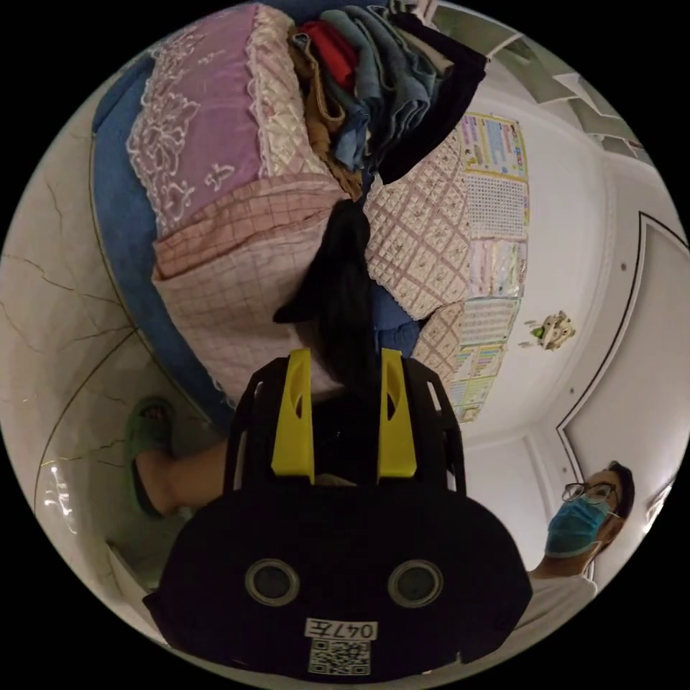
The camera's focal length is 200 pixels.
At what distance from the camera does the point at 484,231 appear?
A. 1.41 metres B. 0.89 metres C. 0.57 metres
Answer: A
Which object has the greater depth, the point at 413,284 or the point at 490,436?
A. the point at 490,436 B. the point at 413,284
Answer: A
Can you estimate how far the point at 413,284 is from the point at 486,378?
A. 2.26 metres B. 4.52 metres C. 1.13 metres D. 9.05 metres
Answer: A
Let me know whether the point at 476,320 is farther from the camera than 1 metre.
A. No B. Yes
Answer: B
